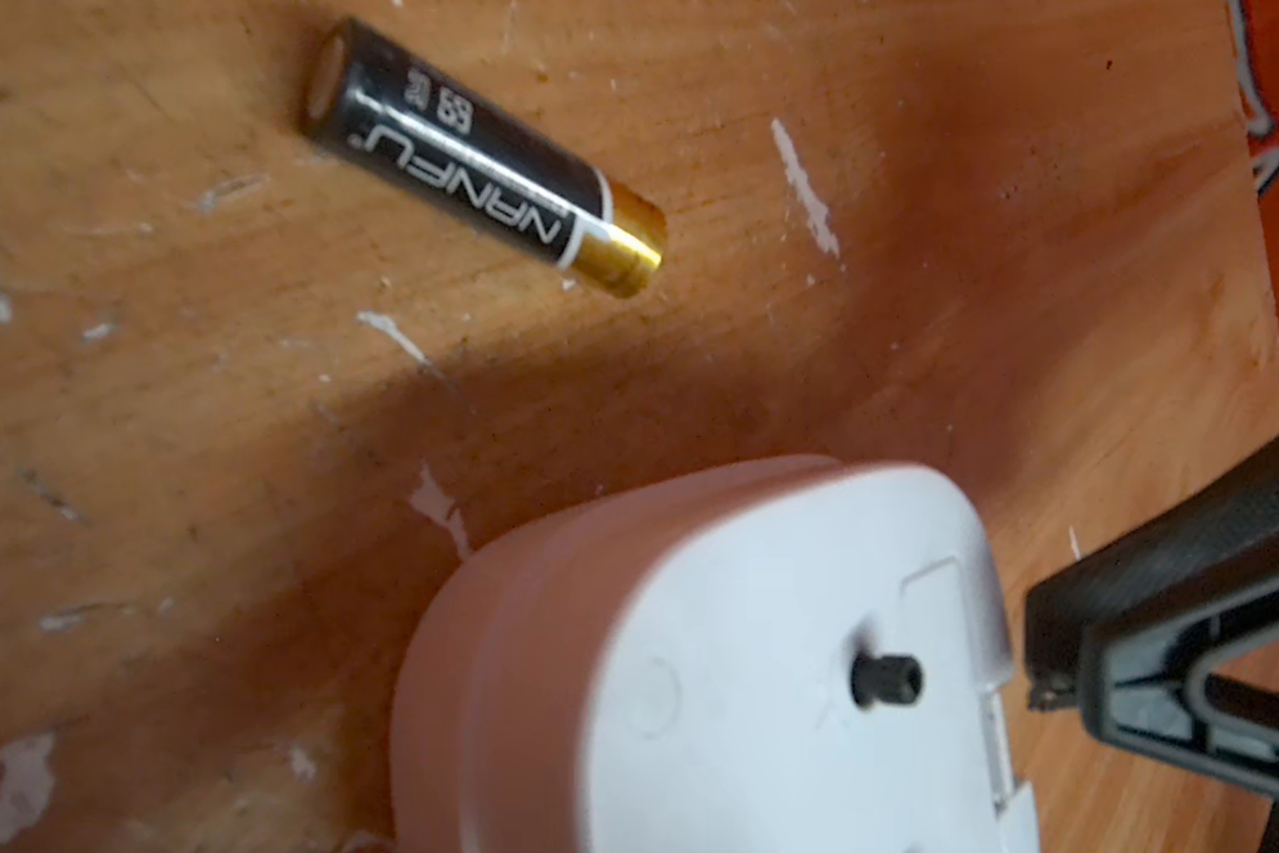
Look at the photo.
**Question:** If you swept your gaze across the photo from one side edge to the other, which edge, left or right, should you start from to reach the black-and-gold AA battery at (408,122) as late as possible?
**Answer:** right

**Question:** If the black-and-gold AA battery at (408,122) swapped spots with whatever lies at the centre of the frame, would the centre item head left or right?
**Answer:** left

